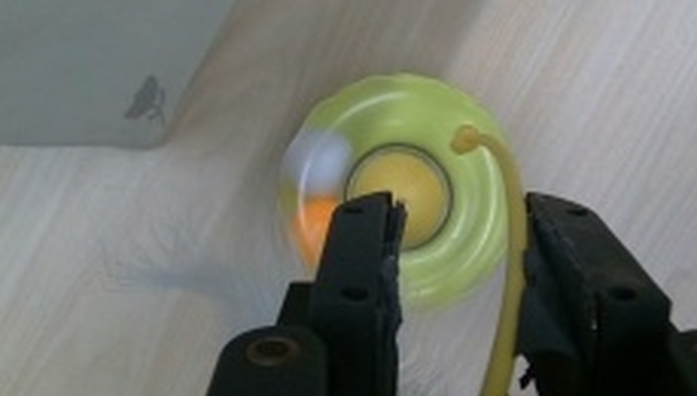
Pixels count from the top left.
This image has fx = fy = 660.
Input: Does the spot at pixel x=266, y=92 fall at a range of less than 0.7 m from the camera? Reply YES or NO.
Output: YES
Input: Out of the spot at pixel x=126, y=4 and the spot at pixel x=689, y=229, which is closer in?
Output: spot at pixel x=126, y=4
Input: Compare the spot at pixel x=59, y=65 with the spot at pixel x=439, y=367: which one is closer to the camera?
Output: spot at pixel x=59, y=65
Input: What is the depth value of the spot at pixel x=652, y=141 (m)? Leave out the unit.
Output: 0.273
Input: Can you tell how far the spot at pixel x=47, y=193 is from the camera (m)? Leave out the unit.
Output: 0.299
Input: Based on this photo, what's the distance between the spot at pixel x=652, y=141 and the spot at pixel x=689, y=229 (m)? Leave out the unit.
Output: 0.042
